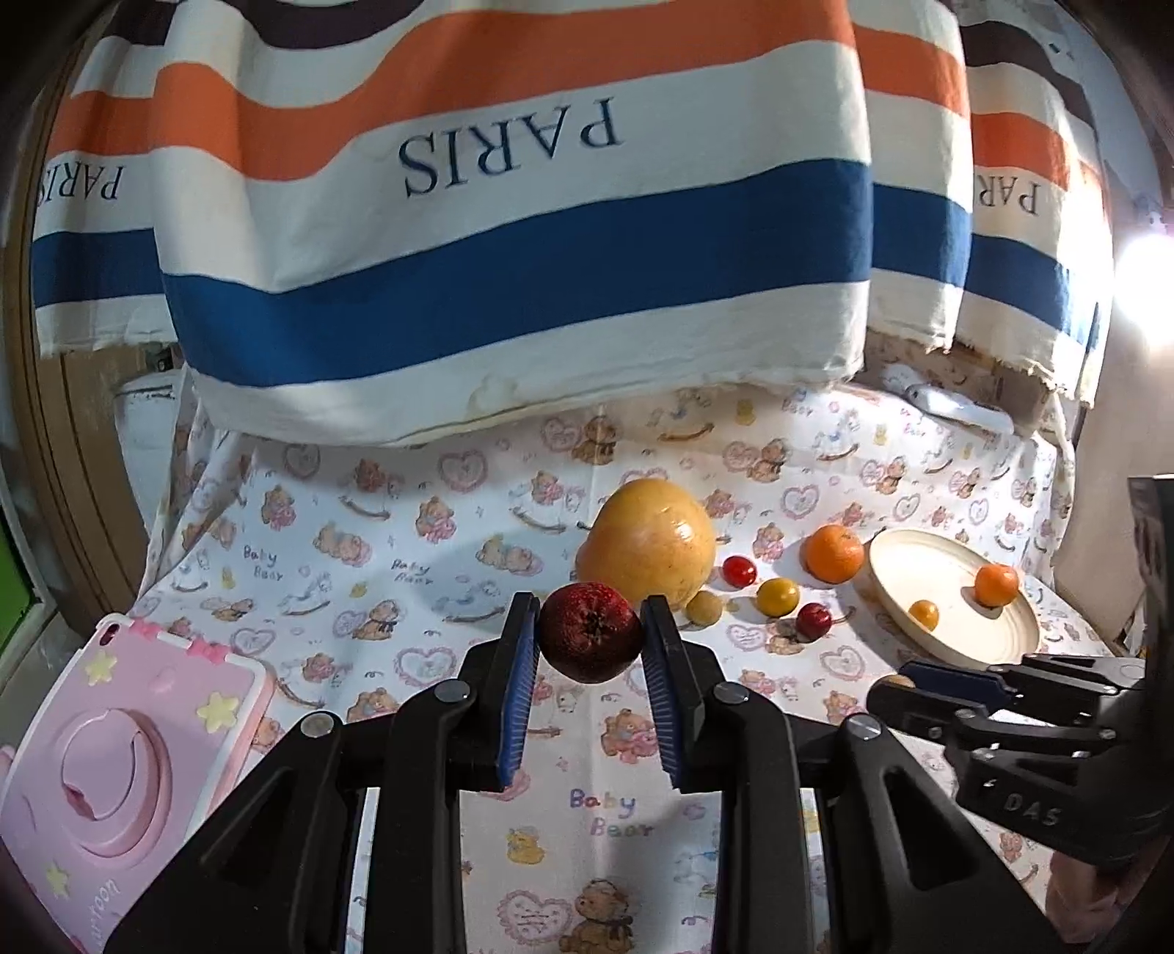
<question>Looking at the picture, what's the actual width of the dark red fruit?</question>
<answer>2.8 cm</answer>
